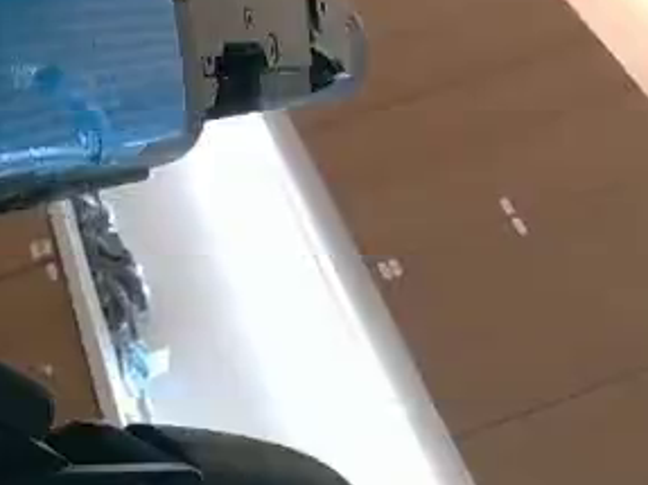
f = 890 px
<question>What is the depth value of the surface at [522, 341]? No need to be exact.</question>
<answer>199 centimeters.</answer>
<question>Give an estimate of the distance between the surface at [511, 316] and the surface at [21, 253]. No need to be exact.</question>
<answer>129 centimeters.</answer>
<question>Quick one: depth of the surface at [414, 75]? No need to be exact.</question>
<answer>254 centimeters.</answer>
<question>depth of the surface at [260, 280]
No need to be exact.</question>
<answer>236 centimeters.</answer>
